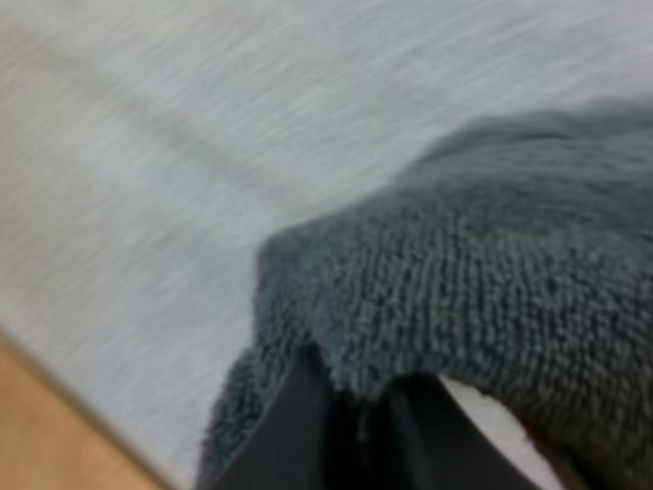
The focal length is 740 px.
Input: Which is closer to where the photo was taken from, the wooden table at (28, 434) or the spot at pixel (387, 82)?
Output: The spot at pixel (387, 82)
